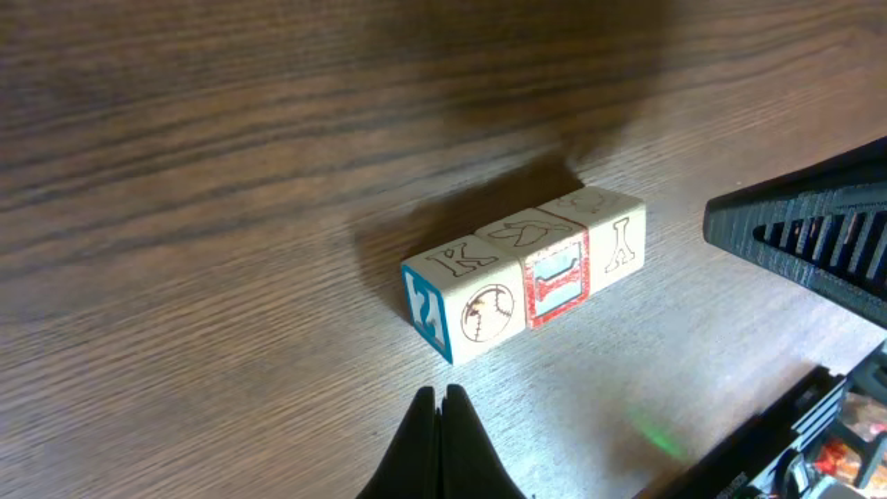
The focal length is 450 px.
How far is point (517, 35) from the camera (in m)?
0.156
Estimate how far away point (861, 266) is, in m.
0.149
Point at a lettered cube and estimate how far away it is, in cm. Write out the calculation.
Pixel: (604, 209)
Edge pixels: (581, 189), (632, 271)
Size in the image = sqrt((632 - 581)^2 + (271 - 189)^2) = 97 px
Actual size: about 3.9 cm
Distance = focal length * actual size / size in the image = 450 * 3.9 / 97 = 18.1 cm
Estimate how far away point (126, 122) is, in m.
0.109
